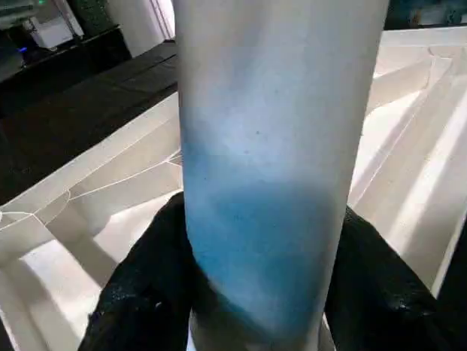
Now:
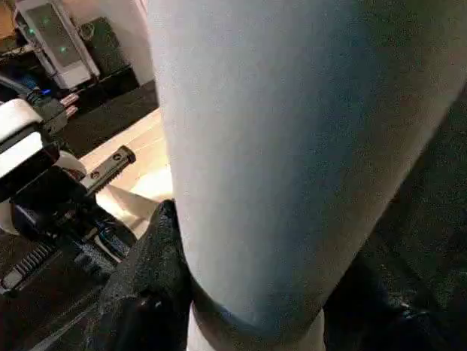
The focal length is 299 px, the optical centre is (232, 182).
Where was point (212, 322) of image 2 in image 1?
on the gripper
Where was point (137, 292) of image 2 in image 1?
on the gripper
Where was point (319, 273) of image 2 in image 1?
on the gripper
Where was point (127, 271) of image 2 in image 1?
on the gripper
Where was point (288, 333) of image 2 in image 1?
on the gripper
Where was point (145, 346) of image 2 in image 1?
on the gripper
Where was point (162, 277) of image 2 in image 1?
on the gripper
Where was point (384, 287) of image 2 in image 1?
on the gripper
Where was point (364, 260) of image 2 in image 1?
on the gripper
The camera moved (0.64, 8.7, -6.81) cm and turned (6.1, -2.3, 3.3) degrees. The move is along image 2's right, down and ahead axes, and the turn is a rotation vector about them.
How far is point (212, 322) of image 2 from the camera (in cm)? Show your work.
Same point in image 1: it moves with the camera, so can't triangulate
Estimated depth ≈ 8.0 cm
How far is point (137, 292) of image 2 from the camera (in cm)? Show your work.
Same point in image 1: it moves with the camera, so can't triangulate
Estimated depth ≈ 6.4 cm
